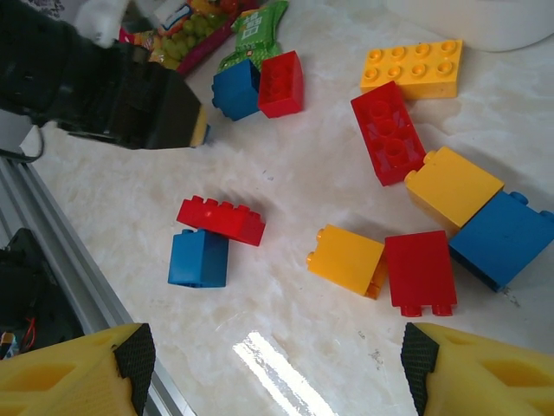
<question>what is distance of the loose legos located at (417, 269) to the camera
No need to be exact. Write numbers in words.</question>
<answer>One hundred eighty millimetres.</answer>
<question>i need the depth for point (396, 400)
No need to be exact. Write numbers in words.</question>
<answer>One hundred ninety-three millimetres.</answer>
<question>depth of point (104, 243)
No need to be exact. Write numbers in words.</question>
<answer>Three hundred fifty-six millimetres.</answer>
